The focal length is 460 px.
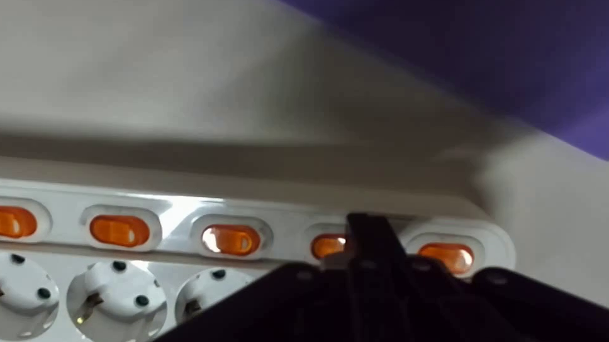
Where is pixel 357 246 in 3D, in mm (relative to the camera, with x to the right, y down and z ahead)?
(17, 24, 144)

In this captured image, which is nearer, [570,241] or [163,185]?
[163,185]

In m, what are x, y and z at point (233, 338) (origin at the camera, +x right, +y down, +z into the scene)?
(-0.015, 0.035, 0.093)

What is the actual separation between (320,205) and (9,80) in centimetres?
13.8

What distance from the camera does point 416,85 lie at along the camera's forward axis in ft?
0.653

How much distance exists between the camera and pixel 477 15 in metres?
0.193

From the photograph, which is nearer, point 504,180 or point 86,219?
point 86,219

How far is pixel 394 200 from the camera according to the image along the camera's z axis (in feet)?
0.639

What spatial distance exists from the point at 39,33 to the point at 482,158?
193mm

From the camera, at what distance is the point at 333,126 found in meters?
0.201

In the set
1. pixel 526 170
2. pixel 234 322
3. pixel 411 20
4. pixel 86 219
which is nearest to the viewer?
pixel 234 322

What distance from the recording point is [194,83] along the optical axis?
19.3cm

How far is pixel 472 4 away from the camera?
19.1 cm

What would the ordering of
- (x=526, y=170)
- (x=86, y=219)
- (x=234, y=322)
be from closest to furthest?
(x=234, y=322) < (x=86, y=219) < (x=526, y=170)

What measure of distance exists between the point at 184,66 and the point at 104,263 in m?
0.088

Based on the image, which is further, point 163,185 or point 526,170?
point 526,170

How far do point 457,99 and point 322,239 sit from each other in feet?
0.278

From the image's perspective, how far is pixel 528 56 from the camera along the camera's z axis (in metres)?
0.199

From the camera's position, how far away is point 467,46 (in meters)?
0.196

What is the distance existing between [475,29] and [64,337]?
0.208 metres

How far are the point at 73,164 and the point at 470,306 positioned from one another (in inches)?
6.39

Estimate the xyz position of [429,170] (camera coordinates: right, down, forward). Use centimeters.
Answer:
(5.6, 0.0, 21.0)

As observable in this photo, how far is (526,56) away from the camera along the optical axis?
198mm
